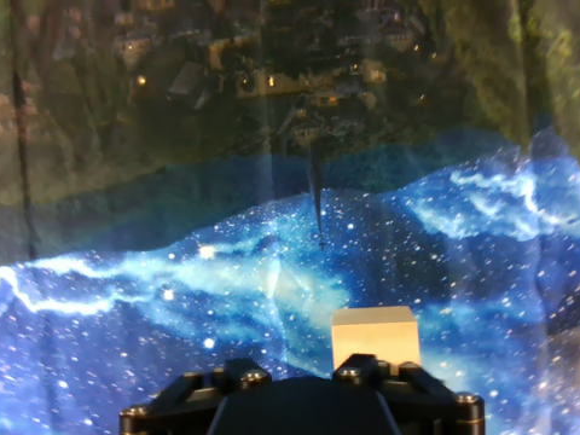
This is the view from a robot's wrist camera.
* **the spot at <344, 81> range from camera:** 433 mm
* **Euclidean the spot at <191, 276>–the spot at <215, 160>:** 97 mm
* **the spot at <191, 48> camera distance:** 445 mm
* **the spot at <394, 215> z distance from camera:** 432 mm
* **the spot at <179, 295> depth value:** 453 mm
